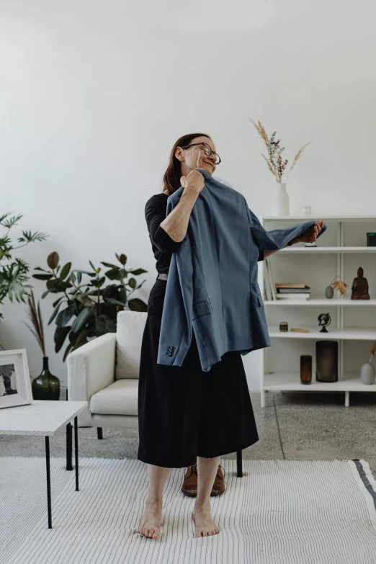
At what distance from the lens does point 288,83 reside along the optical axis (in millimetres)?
4117

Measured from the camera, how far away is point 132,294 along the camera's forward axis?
4.34 m

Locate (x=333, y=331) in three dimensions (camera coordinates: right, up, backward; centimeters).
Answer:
(103, -35, -390)

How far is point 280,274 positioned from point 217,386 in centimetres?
239

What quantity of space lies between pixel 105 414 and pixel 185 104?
8.31 ft

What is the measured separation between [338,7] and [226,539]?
12.2 feet

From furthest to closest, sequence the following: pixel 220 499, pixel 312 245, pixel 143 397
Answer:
pixel 312 245 > pixel 220 499 > pixel 143 397

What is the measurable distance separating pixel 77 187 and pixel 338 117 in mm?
2067

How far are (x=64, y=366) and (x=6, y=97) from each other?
221 centimetres

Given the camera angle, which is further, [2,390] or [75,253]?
[75,253]

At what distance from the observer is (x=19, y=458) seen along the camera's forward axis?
2.81m

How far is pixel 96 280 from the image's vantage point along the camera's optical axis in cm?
402

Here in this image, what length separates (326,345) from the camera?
388cm

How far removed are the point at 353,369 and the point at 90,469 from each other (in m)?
2.30

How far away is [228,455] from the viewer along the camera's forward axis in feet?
9.52

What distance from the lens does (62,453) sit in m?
2.91

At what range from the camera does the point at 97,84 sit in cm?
429

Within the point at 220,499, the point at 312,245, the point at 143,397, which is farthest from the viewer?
the point at 312,245

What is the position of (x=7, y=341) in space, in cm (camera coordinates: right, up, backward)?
(-148, -49, -451)

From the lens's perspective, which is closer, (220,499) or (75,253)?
(220,499)

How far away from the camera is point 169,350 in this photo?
1.79 metres

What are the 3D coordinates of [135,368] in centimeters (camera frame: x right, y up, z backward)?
(-29, -48, -304)
